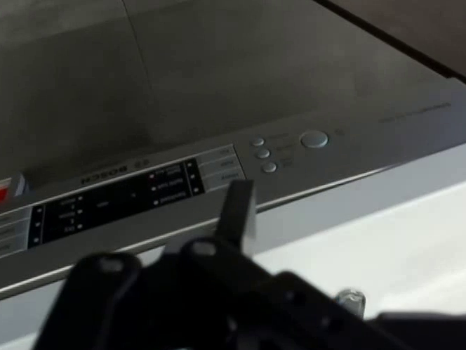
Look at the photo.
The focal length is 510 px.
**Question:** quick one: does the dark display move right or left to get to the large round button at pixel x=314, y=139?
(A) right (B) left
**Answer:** (A) right

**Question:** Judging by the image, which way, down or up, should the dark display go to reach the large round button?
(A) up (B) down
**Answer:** (A) up

